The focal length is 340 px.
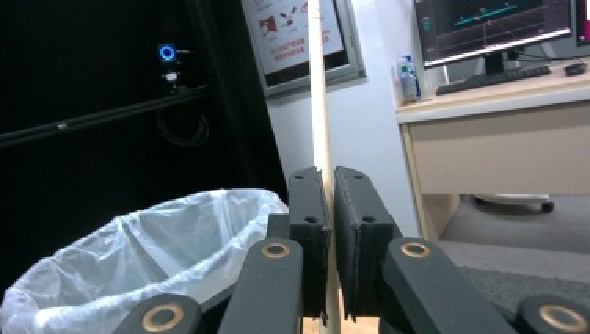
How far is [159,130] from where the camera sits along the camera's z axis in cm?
148.4

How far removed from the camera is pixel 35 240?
3.737ft

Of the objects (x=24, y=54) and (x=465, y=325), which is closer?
(x=465, y=325)

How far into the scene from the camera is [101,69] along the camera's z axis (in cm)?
130.9

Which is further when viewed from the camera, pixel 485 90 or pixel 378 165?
pixel 378 165

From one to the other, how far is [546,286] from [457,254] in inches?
14.99

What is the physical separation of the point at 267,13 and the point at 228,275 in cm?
162.8

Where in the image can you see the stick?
(316, 80)

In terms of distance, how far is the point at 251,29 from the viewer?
1.739 meters

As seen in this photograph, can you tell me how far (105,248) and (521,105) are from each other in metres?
1.334

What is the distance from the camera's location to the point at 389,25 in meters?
1.456

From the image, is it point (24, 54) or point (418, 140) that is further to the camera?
point (418, 140)

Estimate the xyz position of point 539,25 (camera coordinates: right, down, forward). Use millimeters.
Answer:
(997, -577, 1387)

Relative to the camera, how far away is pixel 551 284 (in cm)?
126.0

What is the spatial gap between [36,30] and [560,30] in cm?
194.6

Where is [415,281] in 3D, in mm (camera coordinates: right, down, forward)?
(21, 20, 60)

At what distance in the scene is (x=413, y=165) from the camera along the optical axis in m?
1.539

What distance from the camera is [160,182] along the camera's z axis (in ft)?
4.870
